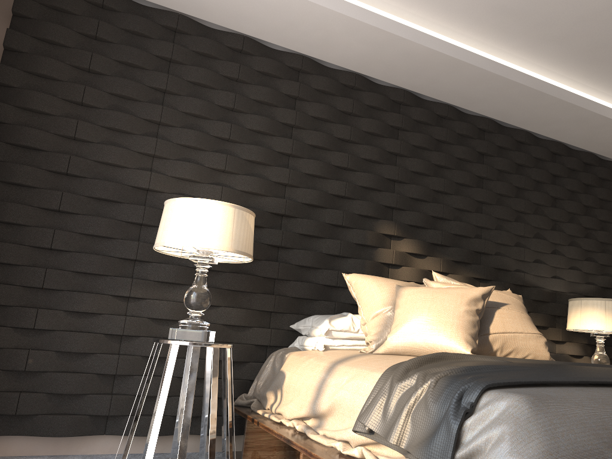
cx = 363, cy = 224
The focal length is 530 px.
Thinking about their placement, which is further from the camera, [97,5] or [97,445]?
[97,5]

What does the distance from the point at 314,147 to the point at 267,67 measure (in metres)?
0.59

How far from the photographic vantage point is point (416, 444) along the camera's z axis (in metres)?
1.55

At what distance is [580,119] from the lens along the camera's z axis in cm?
412

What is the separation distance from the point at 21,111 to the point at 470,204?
2.90 meters

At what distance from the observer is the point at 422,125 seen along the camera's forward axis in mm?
3931

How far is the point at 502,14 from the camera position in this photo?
322cm

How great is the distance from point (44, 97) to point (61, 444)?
1767mm

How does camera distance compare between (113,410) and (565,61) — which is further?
(565,61)

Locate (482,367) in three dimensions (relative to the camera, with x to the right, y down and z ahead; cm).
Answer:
(38, 46, 169)

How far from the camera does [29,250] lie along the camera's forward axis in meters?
2.62

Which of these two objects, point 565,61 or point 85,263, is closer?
point 85,263

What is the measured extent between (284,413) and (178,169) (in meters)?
1.49

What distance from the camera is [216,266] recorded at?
9.91ft

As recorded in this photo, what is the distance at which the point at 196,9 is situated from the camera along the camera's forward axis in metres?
3.11

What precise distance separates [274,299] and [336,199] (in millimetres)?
787

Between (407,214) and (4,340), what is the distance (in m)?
2.44

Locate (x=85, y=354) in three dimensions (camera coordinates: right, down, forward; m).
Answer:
(-1.42, 0.66, 2.67)

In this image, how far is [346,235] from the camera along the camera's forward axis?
3483mm

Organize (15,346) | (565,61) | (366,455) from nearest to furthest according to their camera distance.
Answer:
(366,455) < (15,346) < (565,61)

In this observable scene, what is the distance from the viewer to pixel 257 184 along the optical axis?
10.5 feet

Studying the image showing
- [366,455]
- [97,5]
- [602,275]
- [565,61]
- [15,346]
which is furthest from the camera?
[602,275]

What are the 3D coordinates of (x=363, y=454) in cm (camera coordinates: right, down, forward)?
(0, 78, 178)
